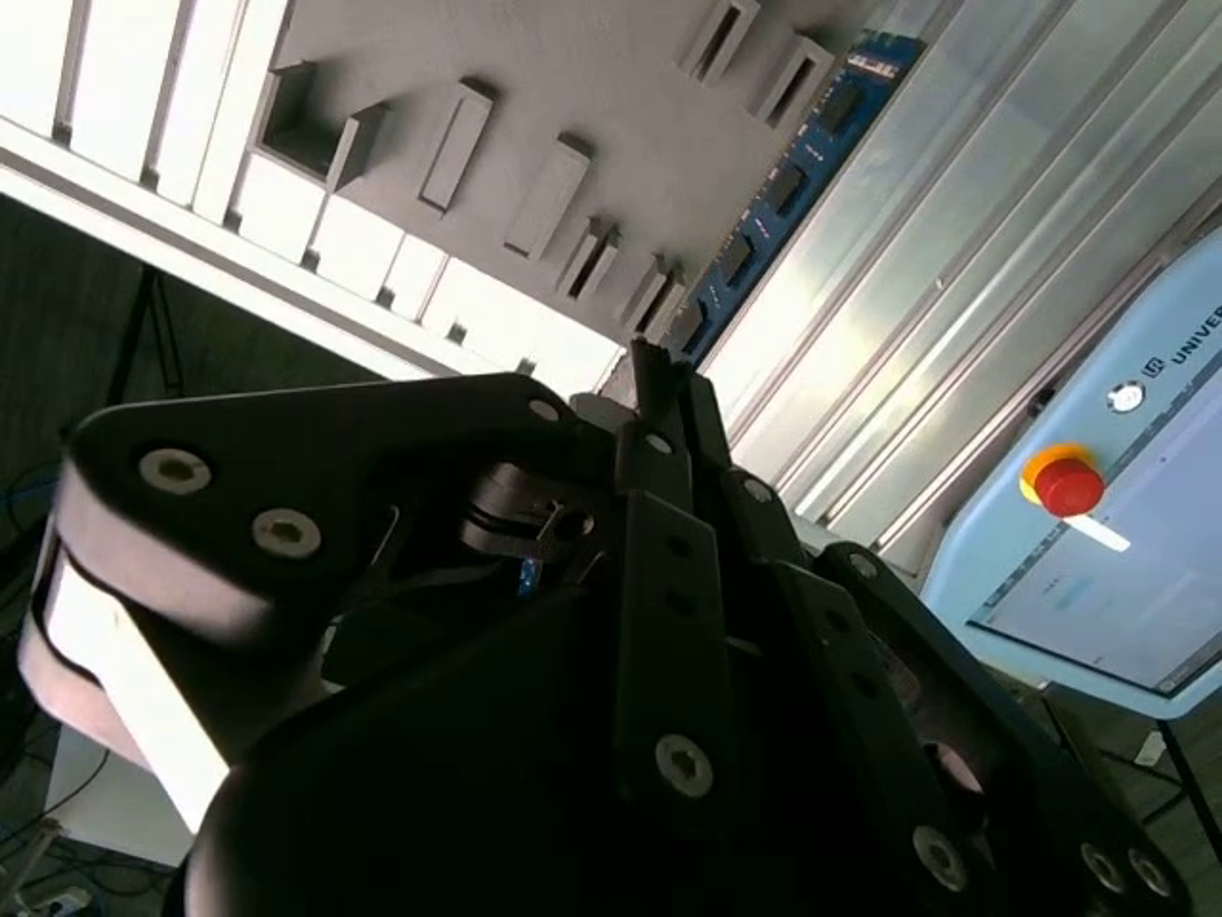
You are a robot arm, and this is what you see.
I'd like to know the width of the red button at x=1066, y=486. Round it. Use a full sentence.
From the image, the width of the red button at x=1066, y=486 is estimated at 1 in.
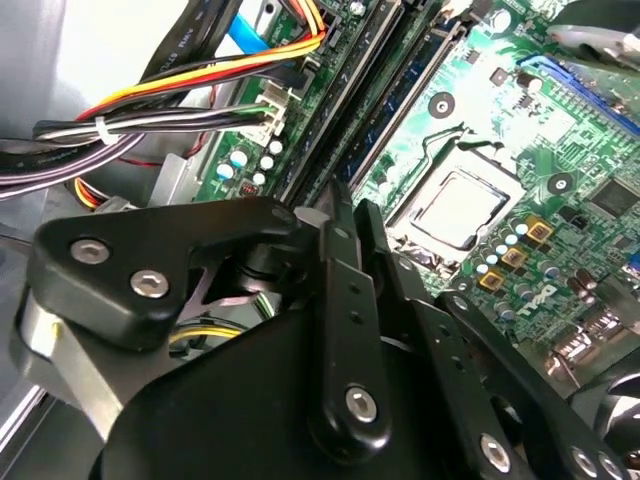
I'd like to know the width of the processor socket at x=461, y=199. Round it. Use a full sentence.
From the image, the width of the processor socket at x=461, y=199 is estimated at 2 in.
